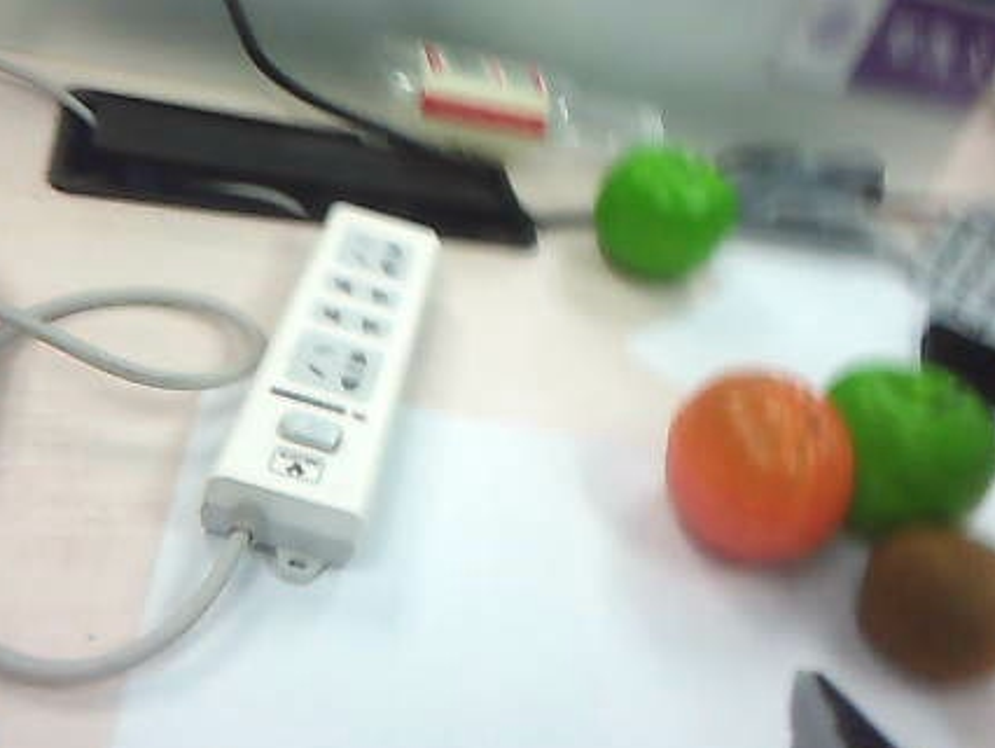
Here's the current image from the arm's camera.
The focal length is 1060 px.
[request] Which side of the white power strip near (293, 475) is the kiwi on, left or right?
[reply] Right
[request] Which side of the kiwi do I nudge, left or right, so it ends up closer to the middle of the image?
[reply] Right
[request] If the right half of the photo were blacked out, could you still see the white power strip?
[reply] Yes
